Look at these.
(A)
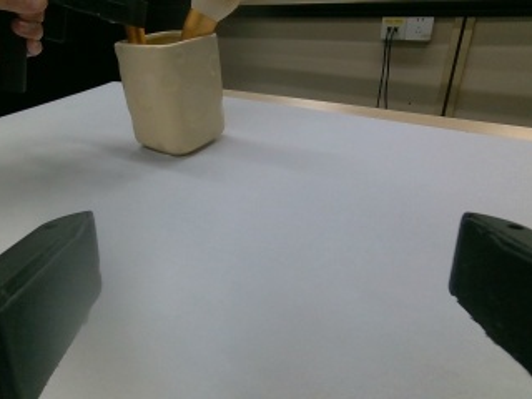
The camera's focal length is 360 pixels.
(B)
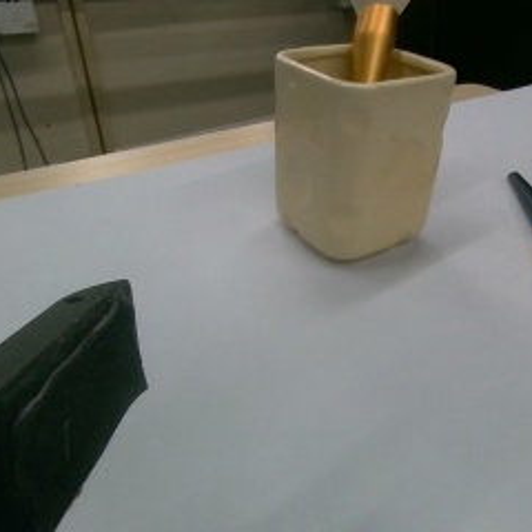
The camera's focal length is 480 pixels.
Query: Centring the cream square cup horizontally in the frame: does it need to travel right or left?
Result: left
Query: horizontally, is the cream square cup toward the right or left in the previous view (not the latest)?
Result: left
